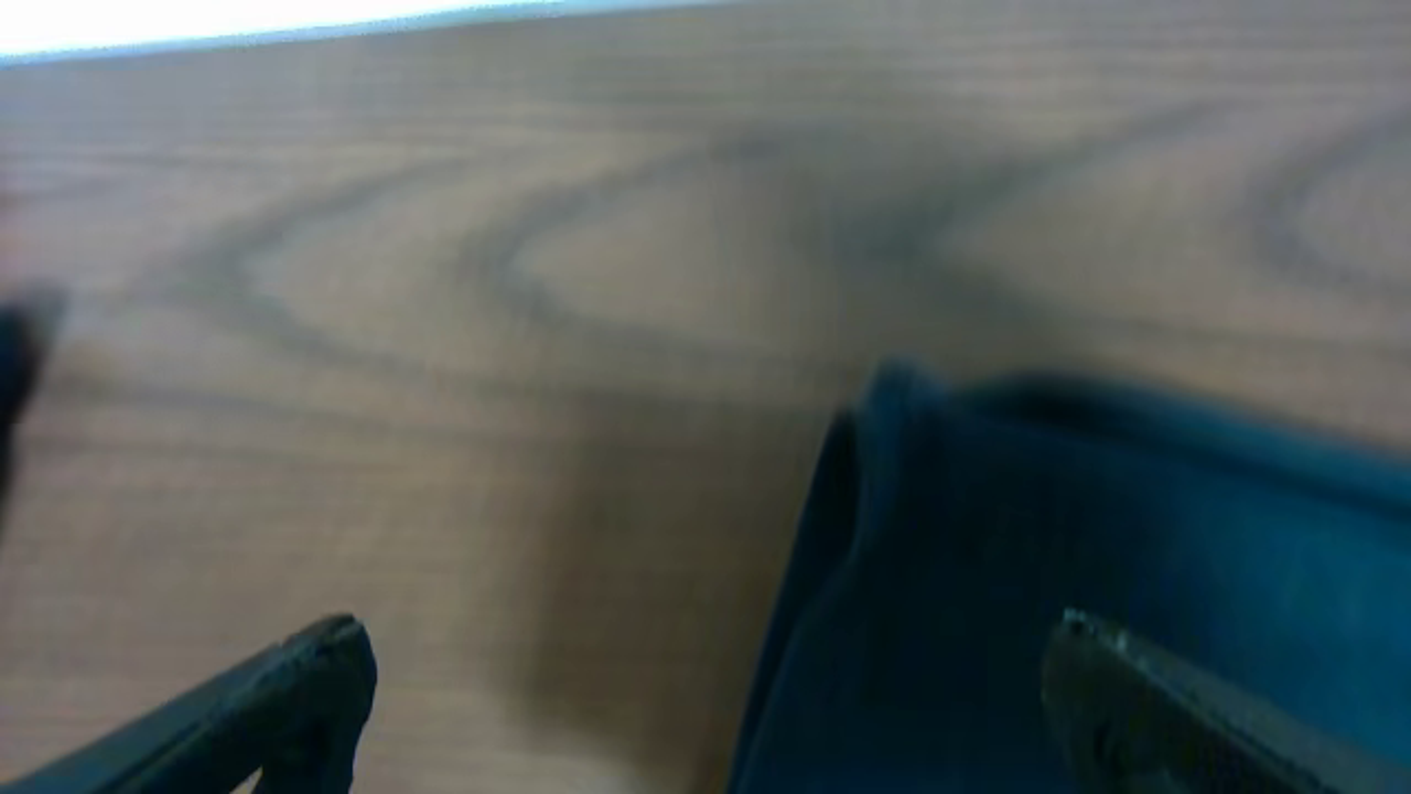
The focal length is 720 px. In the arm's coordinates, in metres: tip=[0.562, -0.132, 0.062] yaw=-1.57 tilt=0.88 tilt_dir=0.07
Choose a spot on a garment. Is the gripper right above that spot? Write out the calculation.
Garment: pixel (1026, 497)
Going straight down, the gripper lands at: (731, 675)
Error right in the image ≈ 0.067 m
Error up in the image ≈ 0.038 m
Image right, in the arm's axes = (cos(yaw), sin(yaw)) = (cos(-1.57), sin(-1.57)) = (0.001, -1.000)
Image up, in the arm's axes = (-sin(yaw), cos(yaw)) = (1.000, 0.001)
Move = error right · image right + error up · image up = 0.067 · (0.001, -1.000) + 0.038 · (1.000, 0.001) = (0.038, -0.067) m
Goal = tip + move = (0.562, -0.132) + (0.038, -0.067) = (0.600, -0.199) m
Distance to move = √(0.038² + (-0.067)²) = 0.077 m
Lined up (within 0.02 m)? 0.077 ≥ 0.02, so no
